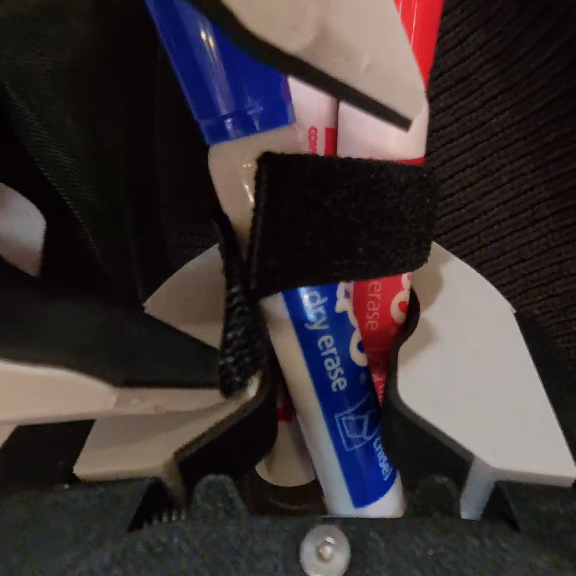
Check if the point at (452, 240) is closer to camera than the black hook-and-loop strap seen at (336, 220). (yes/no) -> no
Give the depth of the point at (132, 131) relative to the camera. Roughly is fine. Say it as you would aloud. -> twenty-three centimetres
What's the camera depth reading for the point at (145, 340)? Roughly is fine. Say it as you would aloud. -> six centimetres
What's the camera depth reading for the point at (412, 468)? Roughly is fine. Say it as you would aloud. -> seven centimetres
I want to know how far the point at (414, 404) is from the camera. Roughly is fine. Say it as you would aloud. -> seven centimetres
